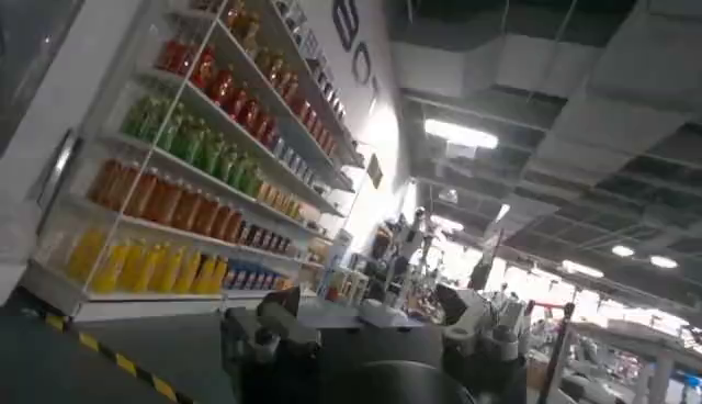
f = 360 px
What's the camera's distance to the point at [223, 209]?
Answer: 2172 millimetres
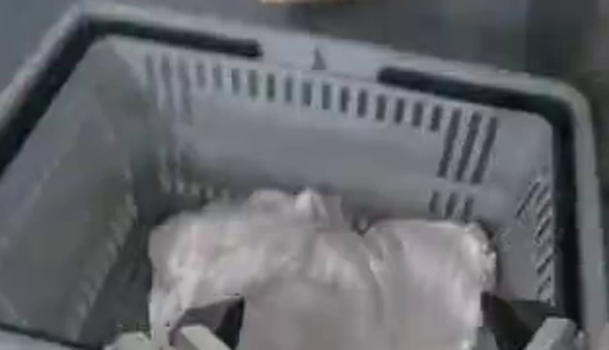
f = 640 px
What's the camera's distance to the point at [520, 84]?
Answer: 483 millimetres
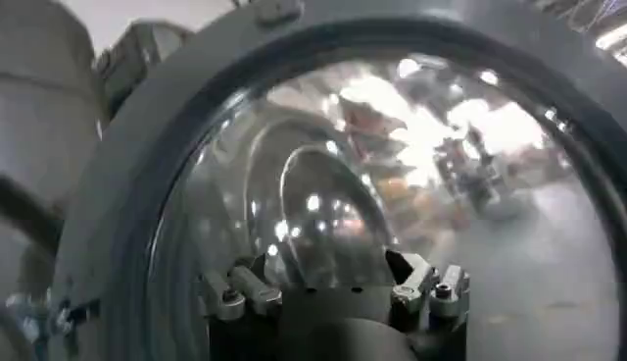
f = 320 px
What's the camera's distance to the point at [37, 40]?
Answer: 383 millimetres
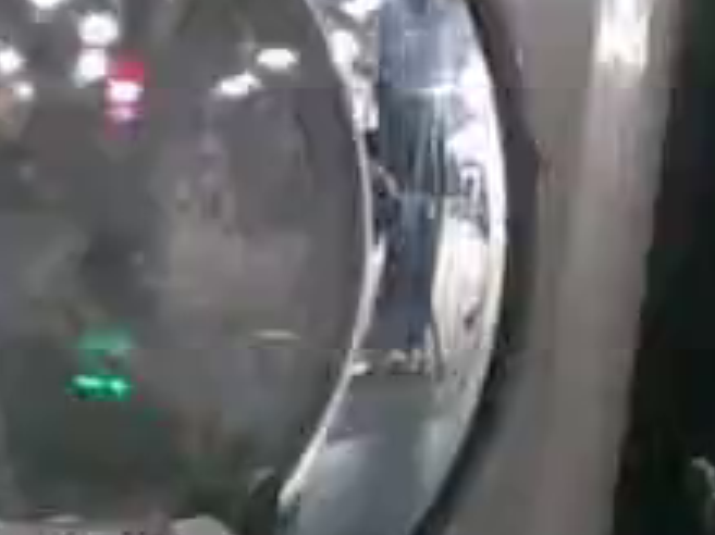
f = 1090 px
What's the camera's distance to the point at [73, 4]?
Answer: 589 millimetres
